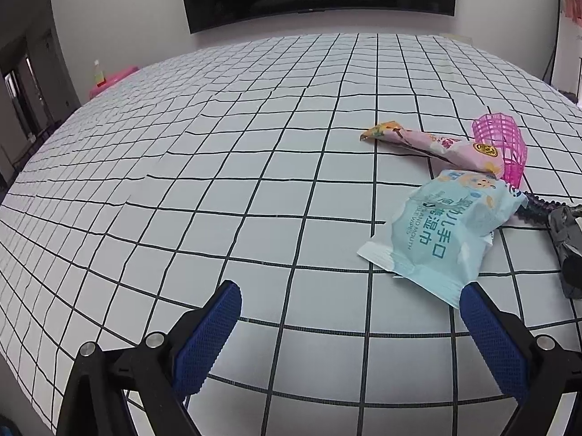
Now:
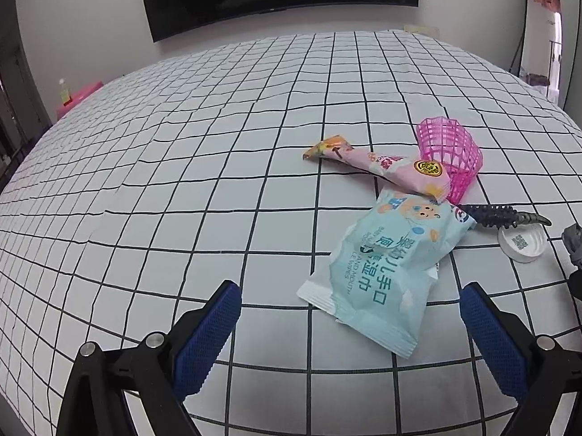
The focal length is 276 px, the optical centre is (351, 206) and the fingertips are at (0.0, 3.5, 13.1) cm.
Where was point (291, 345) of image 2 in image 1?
[348, 307]
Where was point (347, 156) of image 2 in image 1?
[408, 136]
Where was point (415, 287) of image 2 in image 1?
[472, 242]
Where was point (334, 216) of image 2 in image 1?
[392, 190]
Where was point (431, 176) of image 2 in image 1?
[488, 155]
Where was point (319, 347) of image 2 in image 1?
[376, 309]
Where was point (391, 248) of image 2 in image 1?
[451, 205]
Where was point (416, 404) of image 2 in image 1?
[473, 370]
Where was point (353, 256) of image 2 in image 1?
[416, 213]
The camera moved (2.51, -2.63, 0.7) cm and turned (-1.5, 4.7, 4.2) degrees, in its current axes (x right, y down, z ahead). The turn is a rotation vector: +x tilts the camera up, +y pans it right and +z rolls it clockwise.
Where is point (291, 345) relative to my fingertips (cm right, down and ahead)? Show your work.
Match in image 1: (348, 307)
Lens distortion: too large to triangulate
Depth by eye ≈ 14.0 cm
Right of the camera ≈ -3.4 cm
Down from the camera ≈ 7.9 cm
Offset = (right, down, depth) - fingertips = (-3.4, 7.9, 14.0) - (0.0, 3.5, 13.1) = (-3.4, 4.4, 0.9) cm
Would closing now pinch that exact spot? no
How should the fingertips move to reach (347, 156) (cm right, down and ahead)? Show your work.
Match in image 1: (408, 136)
Lens distortion: small
With the camera's turn undone = (408, 136) rotated by (1.5, -4.7, -4.2) degrees = (380, 126)
Parallax in x = 380 - 347 = 33 px
Pixels from centre = 380 - 351 = 29 px
Depth = (focal length × move right - pixels from centre × move ahead) / parallax = (276 × 2.51 - 29 × 0.7) / 33 = (692.76 - 20.3) / 33 = 672.46 / 33 = 20.4 cm
Right of the camera = (x - centre x) × depth / focal length = (347 - 351) × 20.4 / 276 = -0.3 cm
Down from the camera = (y - centre y) × depth / focal length = (156 - 206) × 20.4 / 276 = -3.7 cm
Offset = (right, down, depth) - fingertips = (-0.3, -3.7, 20.4) - (0.0, 3.5, 13.1) = (-0.3, -7.2, 7.3) cm
Would closing now pinch that exact spot? no
